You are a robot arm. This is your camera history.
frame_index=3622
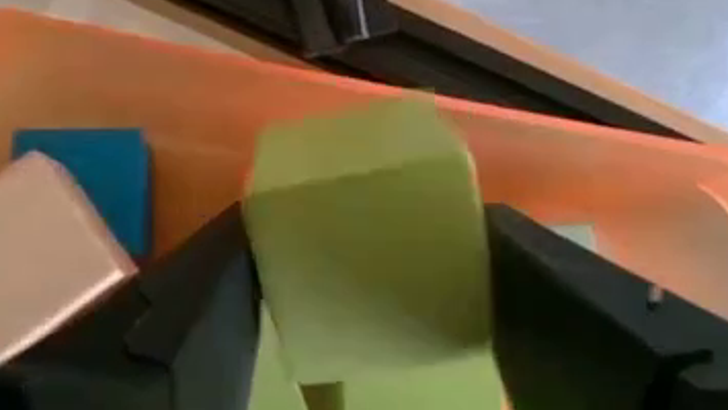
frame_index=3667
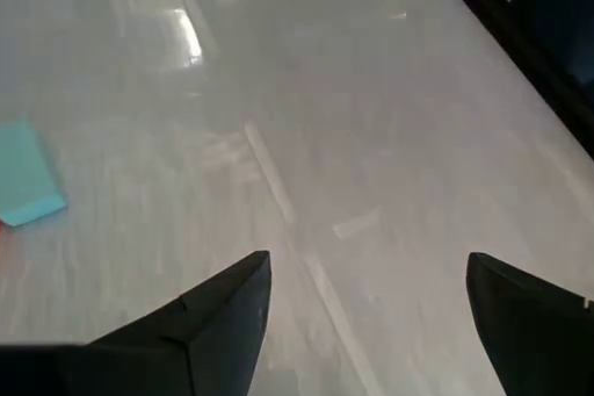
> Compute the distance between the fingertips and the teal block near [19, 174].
22.0 centimeters
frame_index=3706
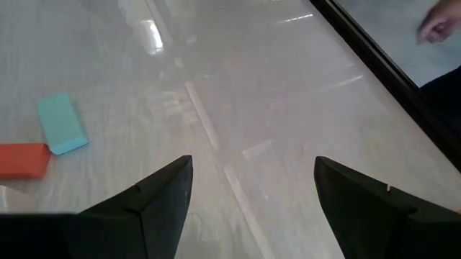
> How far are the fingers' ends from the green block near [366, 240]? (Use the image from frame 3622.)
1.9 centimeters
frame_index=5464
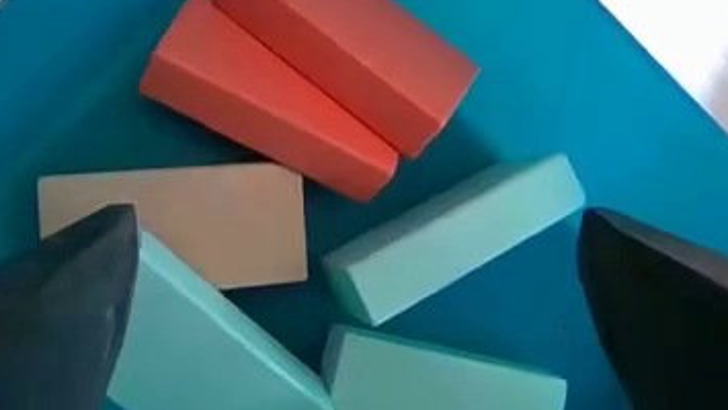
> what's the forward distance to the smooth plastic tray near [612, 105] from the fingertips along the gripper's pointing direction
3.8 centimeters
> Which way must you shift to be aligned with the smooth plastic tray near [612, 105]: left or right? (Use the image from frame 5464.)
Right
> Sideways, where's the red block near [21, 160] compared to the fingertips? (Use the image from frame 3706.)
Left by 19.7 centimeters
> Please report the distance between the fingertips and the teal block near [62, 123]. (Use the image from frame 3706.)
21.3 centimeters
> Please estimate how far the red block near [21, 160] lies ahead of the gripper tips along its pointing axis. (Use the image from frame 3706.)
8.8 centimeters
